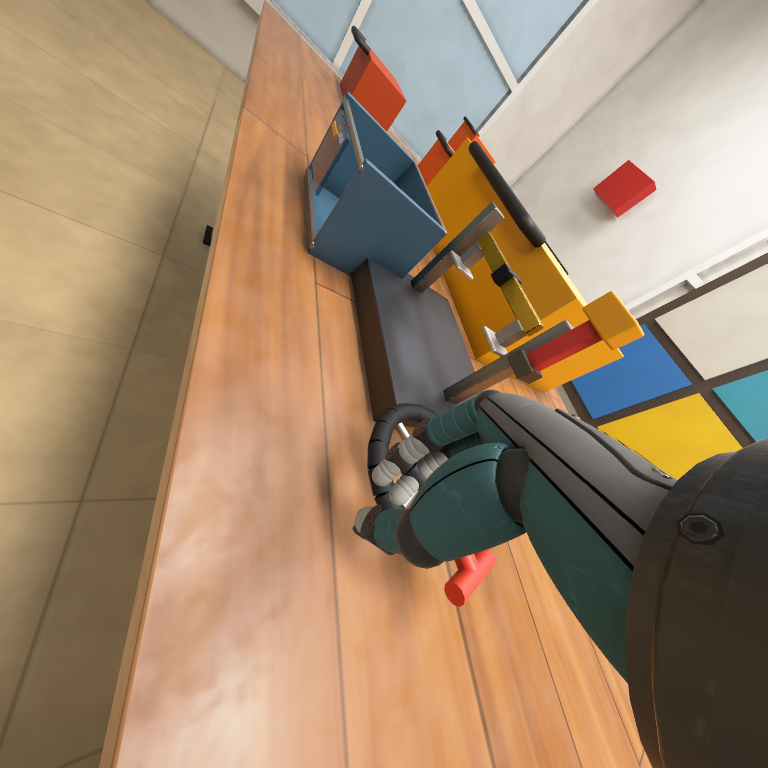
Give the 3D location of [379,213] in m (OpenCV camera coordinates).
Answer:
(-0.005, -0.207, 0.342)

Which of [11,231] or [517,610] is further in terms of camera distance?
[11,231]

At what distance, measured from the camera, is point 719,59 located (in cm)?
214.4

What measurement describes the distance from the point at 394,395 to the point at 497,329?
14.58 inches

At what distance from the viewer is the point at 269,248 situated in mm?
328

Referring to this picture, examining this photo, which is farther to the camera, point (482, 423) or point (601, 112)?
point (601, 112)

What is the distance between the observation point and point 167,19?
1944 mm

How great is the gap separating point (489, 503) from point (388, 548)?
52 mm

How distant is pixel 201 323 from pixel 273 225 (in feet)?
0.635

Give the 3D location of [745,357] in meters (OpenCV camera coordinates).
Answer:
(2.111, -0.155, 1.647)

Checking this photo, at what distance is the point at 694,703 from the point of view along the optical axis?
2.9cm

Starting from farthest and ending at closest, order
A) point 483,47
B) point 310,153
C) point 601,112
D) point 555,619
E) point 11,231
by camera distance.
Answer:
point 601,112 → point 483,47 → point 11,231 → point 310,153 → point 555,619

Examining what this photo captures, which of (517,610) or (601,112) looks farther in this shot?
(601,112)

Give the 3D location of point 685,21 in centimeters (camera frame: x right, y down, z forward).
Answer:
(252.7, -303.9, 236.4)

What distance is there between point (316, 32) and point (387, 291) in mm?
3055

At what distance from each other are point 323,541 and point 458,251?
15.30 inches

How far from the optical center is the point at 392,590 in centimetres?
23.0

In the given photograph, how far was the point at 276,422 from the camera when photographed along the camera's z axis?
233 millimetres

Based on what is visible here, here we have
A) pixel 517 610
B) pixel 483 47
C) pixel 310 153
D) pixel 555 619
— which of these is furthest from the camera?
pixel 483 47

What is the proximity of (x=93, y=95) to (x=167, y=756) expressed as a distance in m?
2.161

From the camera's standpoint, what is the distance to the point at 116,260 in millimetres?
974

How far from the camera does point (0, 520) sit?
58.2 centimetres

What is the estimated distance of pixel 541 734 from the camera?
260 mm
